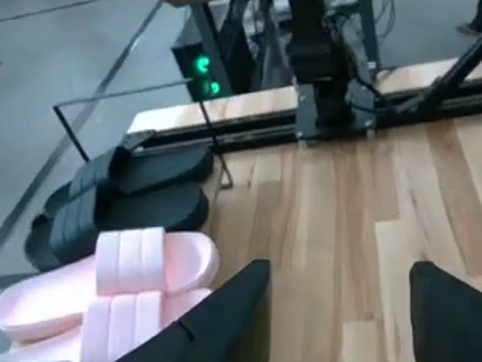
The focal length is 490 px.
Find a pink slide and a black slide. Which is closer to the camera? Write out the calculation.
Pink slide: pixel (145, 259), depth ≈ 52.5 cm
Black slide: pixel (102, 210), depth ≈ 61.8 cm
Comparison: 52.5 < 61.8
Closer to the camera: pink slide
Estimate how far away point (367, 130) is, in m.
0.777
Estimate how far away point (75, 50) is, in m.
4.026
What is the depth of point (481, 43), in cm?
69.7
